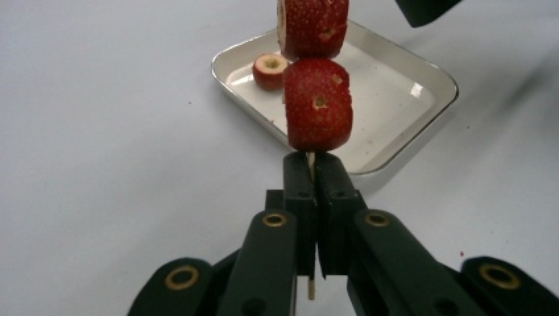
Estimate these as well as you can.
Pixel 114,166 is 0.0 cm above the table.
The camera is 14.7 cm above the table.
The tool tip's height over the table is 5.4 cm.
